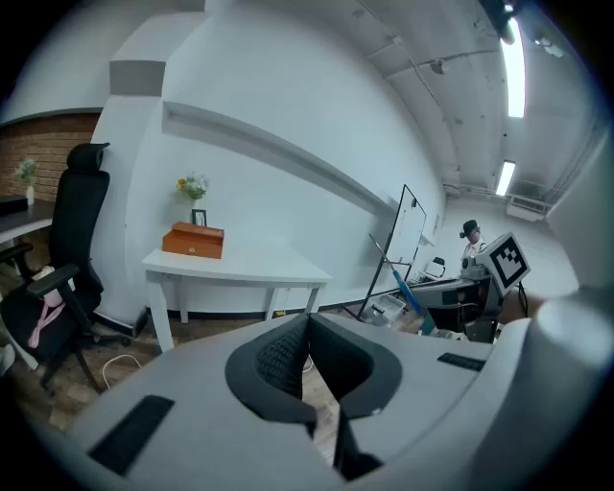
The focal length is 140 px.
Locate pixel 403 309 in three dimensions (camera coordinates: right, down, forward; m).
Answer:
(1.889, 1.304, 2.488)

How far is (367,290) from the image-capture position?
7.490ft

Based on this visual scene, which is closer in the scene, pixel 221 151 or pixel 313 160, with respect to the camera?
pixel 221 151

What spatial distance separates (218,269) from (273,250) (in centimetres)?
52.4

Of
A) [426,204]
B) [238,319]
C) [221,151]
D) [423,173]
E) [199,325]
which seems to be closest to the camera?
[221,151]

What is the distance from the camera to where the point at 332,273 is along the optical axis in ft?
5.626

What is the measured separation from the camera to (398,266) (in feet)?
6.628

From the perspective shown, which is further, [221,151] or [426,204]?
[426,204]

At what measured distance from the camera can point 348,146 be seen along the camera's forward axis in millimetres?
1189

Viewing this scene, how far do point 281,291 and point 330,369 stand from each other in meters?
1.389

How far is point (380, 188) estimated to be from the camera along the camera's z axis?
61.36 inches

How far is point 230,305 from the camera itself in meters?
1.178

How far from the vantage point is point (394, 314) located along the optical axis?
1734 mm

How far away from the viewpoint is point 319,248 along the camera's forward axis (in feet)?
4.958

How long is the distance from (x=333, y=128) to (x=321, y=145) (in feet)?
0.761

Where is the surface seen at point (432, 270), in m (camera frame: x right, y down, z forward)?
(3.586, 0.767, 3.476)

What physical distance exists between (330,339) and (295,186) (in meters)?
1.257
